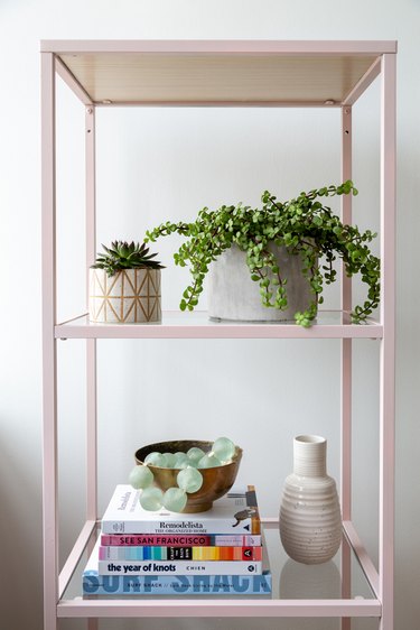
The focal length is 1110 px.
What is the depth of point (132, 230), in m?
2.097
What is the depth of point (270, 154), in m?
2.090
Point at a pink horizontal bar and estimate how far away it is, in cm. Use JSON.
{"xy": [218, 46], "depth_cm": 163.8}
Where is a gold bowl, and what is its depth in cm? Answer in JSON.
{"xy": [210, 475], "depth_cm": 175.8}
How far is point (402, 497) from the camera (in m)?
2.126
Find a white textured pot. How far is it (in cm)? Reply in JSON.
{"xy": [310, 505], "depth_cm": 180.0}
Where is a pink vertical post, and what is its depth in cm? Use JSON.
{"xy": [92, 344], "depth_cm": 202.0}
